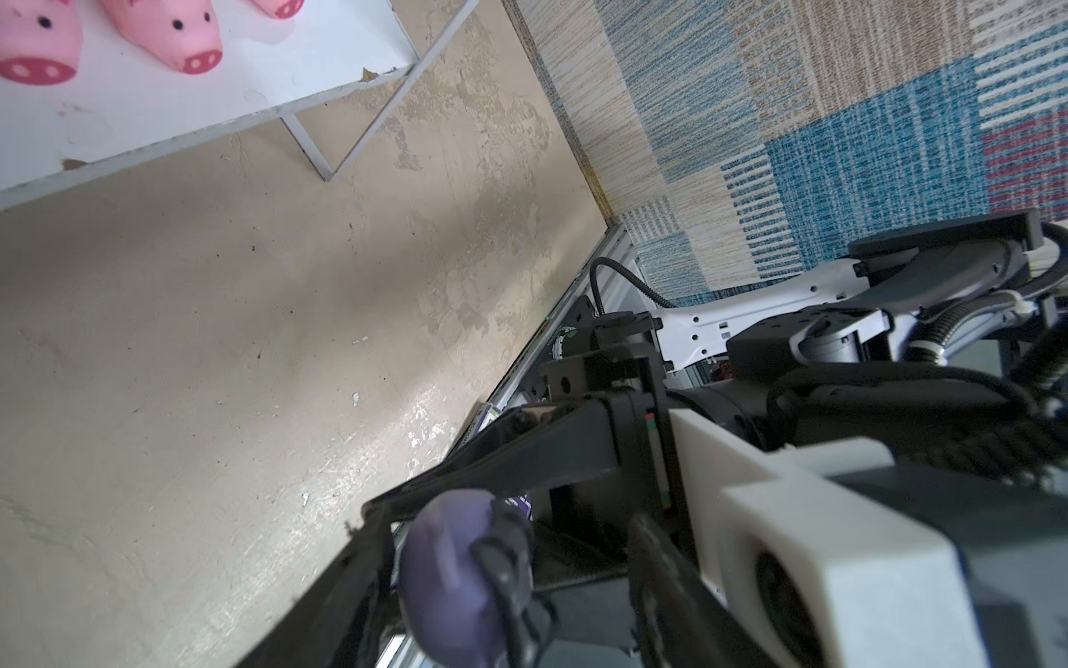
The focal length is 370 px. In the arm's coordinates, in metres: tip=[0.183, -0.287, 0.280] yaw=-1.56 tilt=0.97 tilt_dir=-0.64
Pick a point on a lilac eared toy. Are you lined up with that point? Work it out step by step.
Lilac eared toy: at (445, 572)
Spot straight below the gripper: (509, 538)
Offset right in the picture ≈ -0.018 m
Offset up in the picture ≈ -0.003 m
Picture right, in the arm's axes = (cos(yaw), sin(yaw)) = (cos(-1.56), sin(-1.56)) = (0.011, -1.000)
Picture up, in the arm's axes = (-sin(yaw), cos(yaw)) = (1.000, 0.011)
Move = offset right × picture right + offset up × picture up = -0.018 × (0.011, -1.000) + (-0.003) × (1.000, 0.011) = (-0.003, 0.018) m
New position = tip + move = (0.183, -0.287) + (-0.003, 0.018) = (0.180, -0.269) m
Distance to move = √((-0.003)² + 0.018²) = 0.018 m
Lined up (within 0.02 m)? 0.018 < 0.02, so yes
